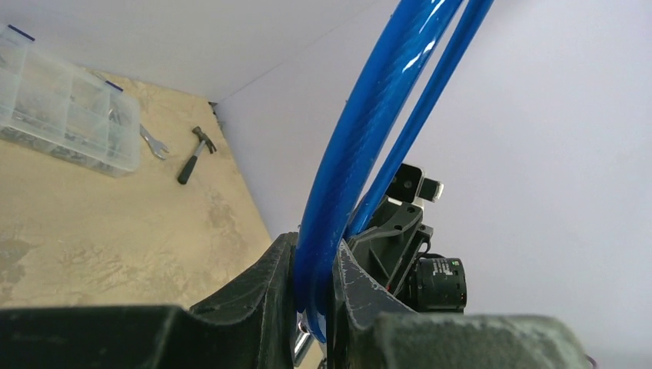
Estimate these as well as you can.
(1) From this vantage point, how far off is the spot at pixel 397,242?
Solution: 12.0 inches
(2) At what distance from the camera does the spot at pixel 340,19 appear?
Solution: 30.5 inches
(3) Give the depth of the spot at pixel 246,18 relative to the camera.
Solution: 24.3 inches
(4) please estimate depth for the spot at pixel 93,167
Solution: 18.1 inches
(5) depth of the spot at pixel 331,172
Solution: 3.5 inches
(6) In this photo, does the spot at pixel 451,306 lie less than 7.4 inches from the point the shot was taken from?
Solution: no
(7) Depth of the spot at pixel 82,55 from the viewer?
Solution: 20.1 inches
